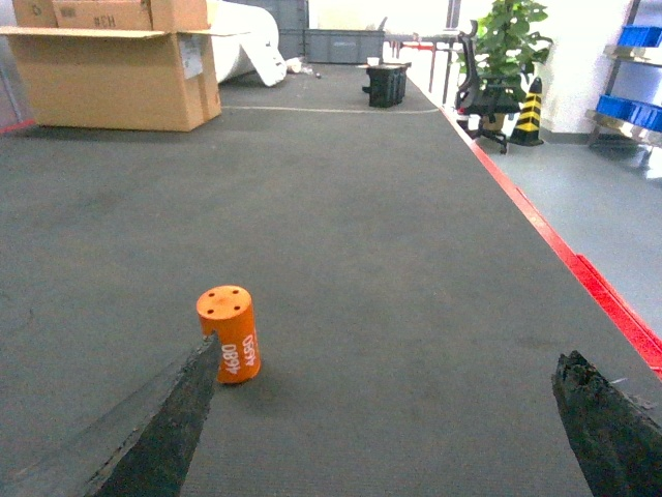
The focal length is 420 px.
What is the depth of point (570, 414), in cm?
9.4
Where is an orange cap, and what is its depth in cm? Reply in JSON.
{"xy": [230, 333], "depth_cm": 34.0}
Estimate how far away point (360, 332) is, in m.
0.437
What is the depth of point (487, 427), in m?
0.339
